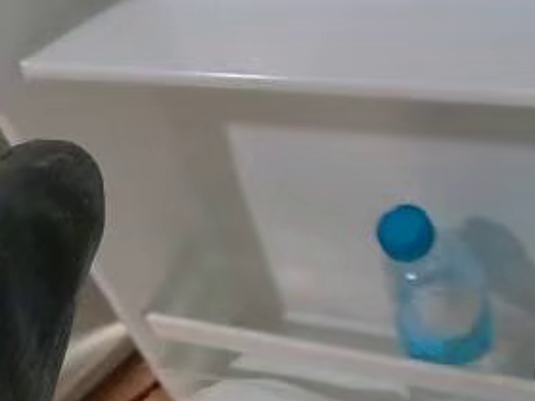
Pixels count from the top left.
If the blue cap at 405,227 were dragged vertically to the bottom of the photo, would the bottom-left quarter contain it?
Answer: no
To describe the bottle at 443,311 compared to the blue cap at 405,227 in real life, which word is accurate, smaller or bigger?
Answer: bigger
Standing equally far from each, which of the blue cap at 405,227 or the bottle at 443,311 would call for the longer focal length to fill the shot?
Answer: the blue cap
